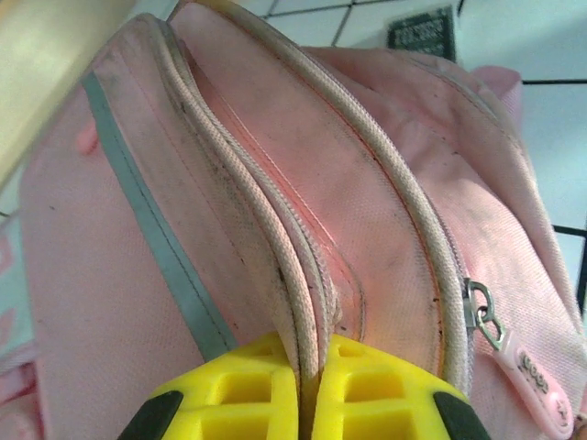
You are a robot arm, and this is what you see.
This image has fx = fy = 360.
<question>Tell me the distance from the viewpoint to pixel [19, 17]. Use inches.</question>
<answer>19.0</answer>
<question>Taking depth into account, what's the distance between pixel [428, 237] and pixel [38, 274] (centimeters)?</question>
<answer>18.5</answer>
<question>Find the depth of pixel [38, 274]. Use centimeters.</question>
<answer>17.9</answer>
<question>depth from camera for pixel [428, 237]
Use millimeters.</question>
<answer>90</answer>
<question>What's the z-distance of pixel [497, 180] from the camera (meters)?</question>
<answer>0.147</answer>
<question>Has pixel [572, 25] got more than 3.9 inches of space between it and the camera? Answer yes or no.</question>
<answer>Yes.</answer>
